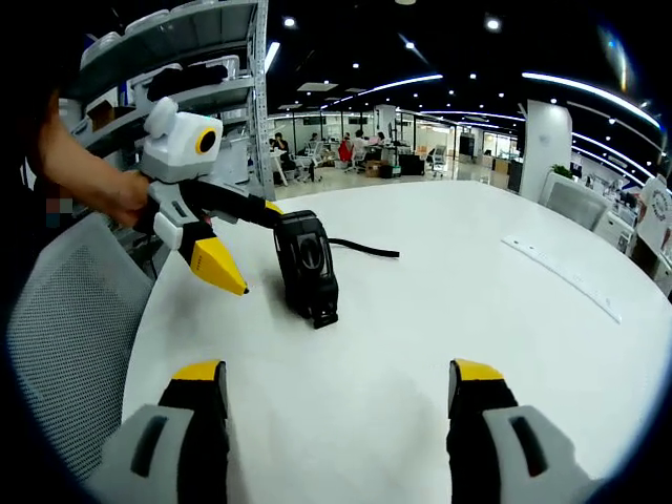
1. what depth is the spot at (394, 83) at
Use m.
4.023 m.
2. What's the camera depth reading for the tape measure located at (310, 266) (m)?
0.189 m.
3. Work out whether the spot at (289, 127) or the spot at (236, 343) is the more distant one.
The spot at (289, 127).
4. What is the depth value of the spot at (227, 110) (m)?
1.112 m.
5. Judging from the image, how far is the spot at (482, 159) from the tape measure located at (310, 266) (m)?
6.981 m.
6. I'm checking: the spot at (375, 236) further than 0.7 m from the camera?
No.
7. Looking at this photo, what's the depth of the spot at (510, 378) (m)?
0.123 m.
